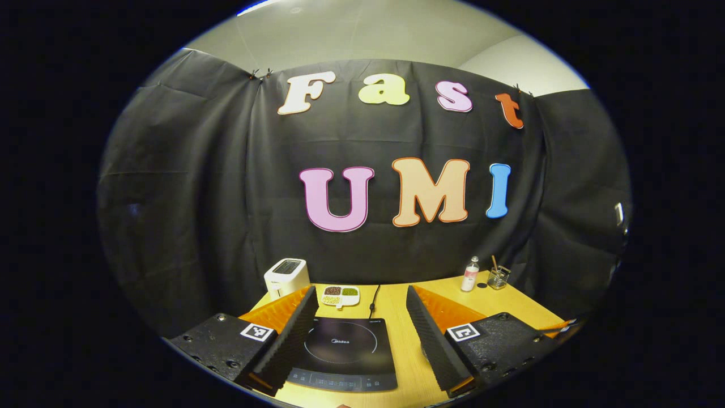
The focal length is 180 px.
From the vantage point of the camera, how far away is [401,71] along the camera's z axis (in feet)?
2.113

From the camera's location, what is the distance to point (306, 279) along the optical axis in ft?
2.274

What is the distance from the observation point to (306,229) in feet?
2.423

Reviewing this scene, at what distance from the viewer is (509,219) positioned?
27.63 inches

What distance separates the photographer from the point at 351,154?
2.267 feet

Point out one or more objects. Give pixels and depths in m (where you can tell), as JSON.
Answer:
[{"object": "small bottle", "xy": [470, 274], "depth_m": 0.607}, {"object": "black induction cooktop", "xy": [342, 351]}, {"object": "white toaster", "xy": [286, 276], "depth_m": 0.551}, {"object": "power cord", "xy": [372, 304]}, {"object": "small divided dish", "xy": [340, 294], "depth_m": 0.660}]

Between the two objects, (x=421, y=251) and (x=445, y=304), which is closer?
(x=445, y=304)

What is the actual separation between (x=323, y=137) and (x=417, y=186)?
447mm

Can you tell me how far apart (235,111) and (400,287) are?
124.7 centimetres

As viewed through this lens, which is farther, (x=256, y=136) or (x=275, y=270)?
(x=256, y=136)

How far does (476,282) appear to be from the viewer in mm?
684

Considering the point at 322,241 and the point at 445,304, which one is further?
the point at 322,241

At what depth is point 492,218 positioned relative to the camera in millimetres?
705

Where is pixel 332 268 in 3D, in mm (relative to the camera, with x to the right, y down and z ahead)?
(-139, 317, 755)

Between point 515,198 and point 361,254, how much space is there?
831mm

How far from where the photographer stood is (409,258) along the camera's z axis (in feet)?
2.443

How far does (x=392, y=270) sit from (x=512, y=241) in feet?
2.263

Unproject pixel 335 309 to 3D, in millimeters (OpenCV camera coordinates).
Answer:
(-104, 441, 572)
